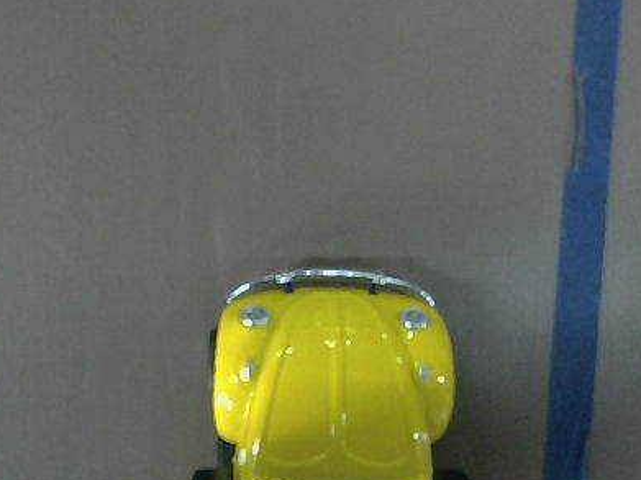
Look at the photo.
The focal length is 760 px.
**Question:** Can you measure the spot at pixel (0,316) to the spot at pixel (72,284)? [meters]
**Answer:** That's roughly 0.017 meters.

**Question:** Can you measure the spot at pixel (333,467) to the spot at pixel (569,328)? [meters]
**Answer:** That's roughly 0.069 meters.

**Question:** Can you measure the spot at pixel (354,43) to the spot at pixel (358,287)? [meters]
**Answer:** That's roughly 0.053 meters.

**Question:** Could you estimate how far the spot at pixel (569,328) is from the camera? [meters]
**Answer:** Looks like 0.175 meters.

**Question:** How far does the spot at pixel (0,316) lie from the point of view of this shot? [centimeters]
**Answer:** About 16.2 centimeters from the camera.

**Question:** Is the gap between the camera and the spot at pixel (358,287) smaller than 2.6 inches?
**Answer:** No

